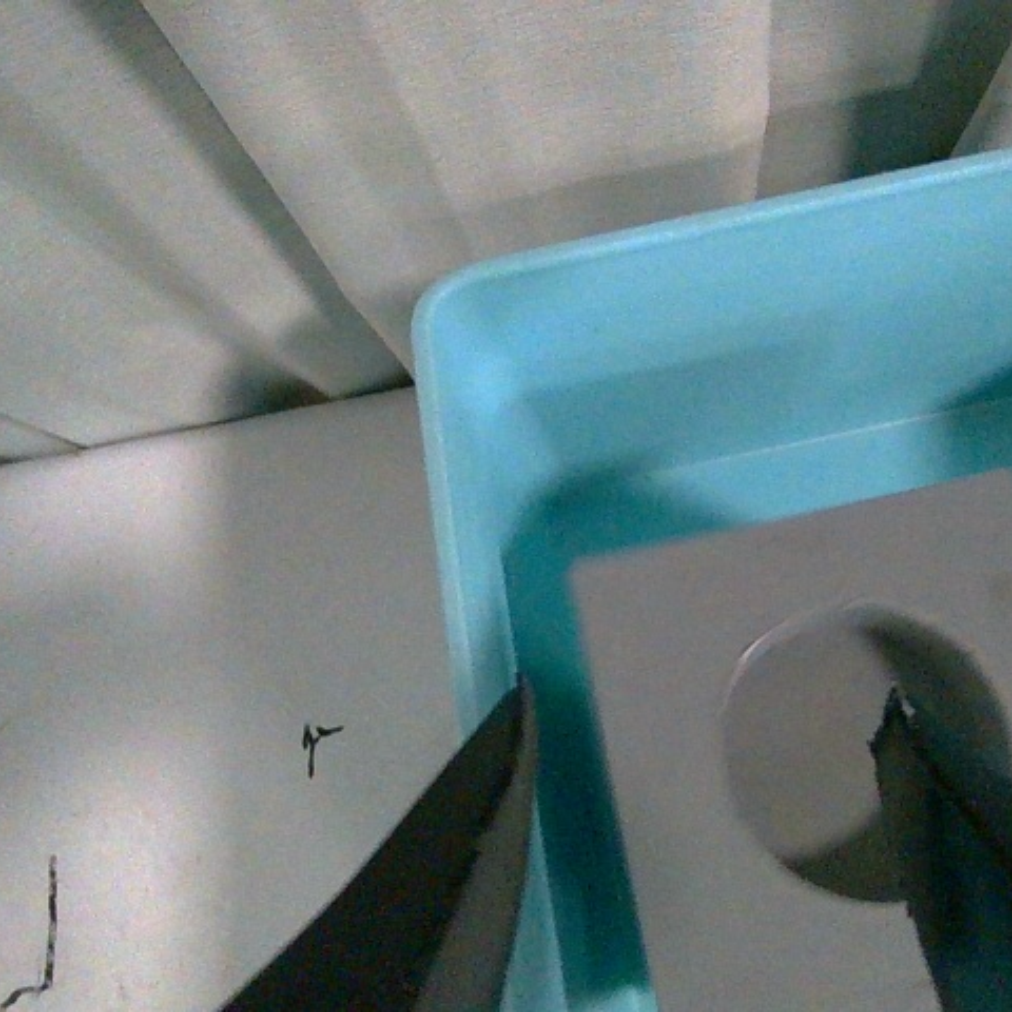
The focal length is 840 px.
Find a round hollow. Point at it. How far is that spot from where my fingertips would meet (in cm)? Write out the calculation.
Where the fingertips would meet: at (686, 695), depth ≈ 10.2 cm
Round hollow: at (812, 684), depth ≈ 15.4 cm
Forward = object depth - fingertip depth = 15.4 - 10.2 = 5.2 cm
Right of the fingertips ≈ 2.8 cm
Down from the fingertips ≈ 0.9 cm
Distance = sqrt(forward^2 + right^2 + down^2) = sqrt(5.2^2 + 2.8^2 + 0.9^2) = 6.0 cm
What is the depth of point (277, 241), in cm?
20.2
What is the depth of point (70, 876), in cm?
23.9
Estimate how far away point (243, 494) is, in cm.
27.8
